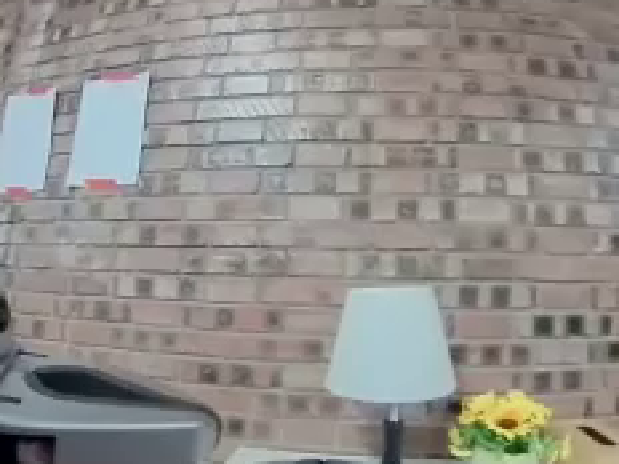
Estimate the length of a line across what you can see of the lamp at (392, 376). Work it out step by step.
True size ≈ 19.8 cm
Edges: (326, 376), (454, 376)
Apparent size = 454 − 326 = 128 px
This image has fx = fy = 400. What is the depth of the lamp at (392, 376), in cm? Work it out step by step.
Depth = focal length × true size / apparent size = 400 × 19.8 / 128 = 61.9 cm
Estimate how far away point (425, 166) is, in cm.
83.7
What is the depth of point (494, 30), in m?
0.849
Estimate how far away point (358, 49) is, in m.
0.873
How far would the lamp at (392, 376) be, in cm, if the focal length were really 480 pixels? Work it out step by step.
Depth = focal length × true size / apparent size = 480 × 19.8 / 128 = 74.2 cm
